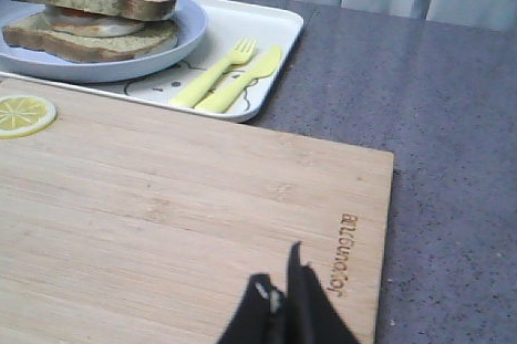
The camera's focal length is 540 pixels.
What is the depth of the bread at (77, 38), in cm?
50.3
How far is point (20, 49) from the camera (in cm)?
53.2
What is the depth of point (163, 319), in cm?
27.8
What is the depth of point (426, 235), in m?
0.370
